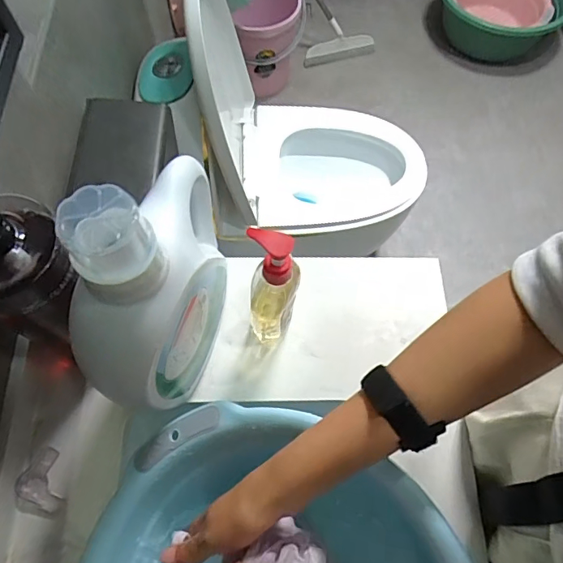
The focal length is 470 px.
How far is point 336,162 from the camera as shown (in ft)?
4.304

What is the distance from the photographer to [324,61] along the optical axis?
2.014 meters

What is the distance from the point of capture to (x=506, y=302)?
305 millimetres

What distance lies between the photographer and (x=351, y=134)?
4.185 ft

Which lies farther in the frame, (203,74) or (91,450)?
(203,74)

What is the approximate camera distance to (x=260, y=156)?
1.204m

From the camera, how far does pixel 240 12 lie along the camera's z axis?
137.1cm

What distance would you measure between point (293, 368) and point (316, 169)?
86.8 cm

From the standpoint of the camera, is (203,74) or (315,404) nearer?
(315,404)

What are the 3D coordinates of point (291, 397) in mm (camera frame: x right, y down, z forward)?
(12, 134, 542)

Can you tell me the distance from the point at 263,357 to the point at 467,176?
1576 millimetres

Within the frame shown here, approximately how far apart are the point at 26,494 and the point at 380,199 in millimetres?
1018

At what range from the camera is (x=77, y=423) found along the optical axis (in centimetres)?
52.2

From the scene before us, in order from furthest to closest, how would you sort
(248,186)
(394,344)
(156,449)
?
(248,186) → (394,344) → (156,449)

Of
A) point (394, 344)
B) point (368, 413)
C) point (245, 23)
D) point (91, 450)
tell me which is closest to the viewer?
point (368, 413)

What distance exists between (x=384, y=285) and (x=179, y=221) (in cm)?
32.3

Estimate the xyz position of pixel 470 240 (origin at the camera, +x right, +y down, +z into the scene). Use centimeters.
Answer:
(68.7, -14.9, 169.2)

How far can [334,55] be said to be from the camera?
6.632 ft

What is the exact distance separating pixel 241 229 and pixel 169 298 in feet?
2.615

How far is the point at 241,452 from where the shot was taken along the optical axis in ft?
1.523

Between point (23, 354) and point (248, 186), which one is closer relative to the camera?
point (23, 354)

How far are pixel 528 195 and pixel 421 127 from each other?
520mm

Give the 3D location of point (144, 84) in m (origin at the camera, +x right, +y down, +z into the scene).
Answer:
(-0.258, -0.372, 0.882)
